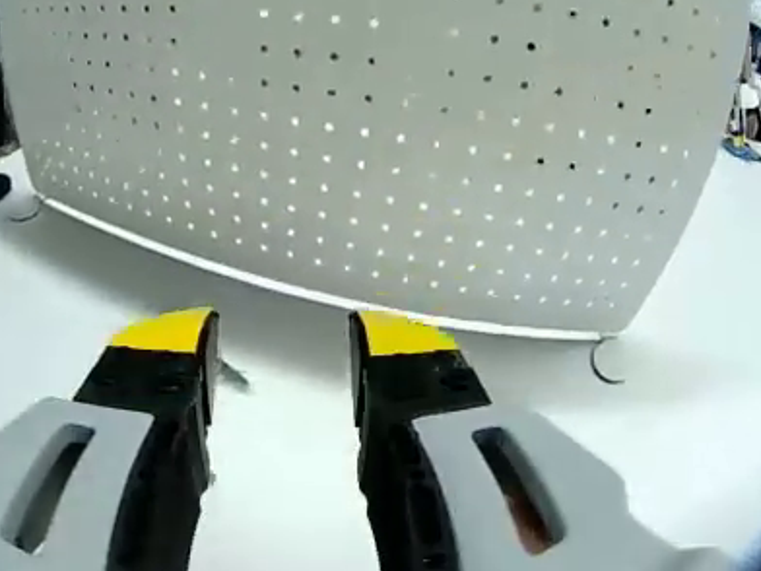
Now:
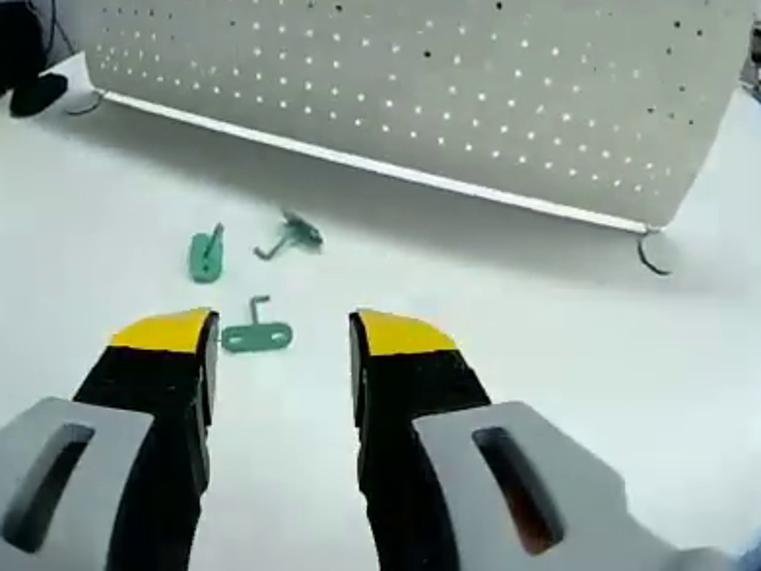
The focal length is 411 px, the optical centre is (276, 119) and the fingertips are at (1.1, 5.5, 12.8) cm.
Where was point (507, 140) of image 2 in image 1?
[453, 250]
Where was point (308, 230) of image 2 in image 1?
[235, 372]
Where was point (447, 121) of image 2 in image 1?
[386, 232]
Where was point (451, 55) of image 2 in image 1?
[389, 164]
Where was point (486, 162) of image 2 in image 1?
[430, 271]
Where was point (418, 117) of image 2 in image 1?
[354, 228]
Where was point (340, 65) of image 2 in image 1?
[271, 176]
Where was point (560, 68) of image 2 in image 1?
[511, 172]
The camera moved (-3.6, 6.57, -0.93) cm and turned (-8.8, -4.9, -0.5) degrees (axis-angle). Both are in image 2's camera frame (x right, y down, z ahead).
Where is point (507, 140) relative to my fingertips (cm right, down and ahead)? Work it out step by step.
In image 1: (453, 250)
Lens distortion: too large to triangulate
Depth ≈ 31.2 cm
Right of the camera ≈ 19.7 cm
Down from the camera ≈ 1.8 cm
Offset = (right, down, depth) - fingertips = (19.7, 1.8, 31.2) - (1.1, 5.5, 12.8) = (18.6, -3.7, 18.4) cm
Between the fingers? no
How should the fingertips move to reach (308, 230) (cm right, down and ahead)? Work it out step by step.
In image 1: (235, 372)
Lens distortion: too large to triangulate
Depth ≈ 30.6 cm
Right of the camera ≈ 2.5 cm
Down from the camera ≈ 8.5 cm
Offset = (right, down, depth) - fingertips = (2.5, 8.5, 30.6) - (1.1, 5.5, 12.8) = (1.4, 3.0, 17.8) cm
Between the fingers? no
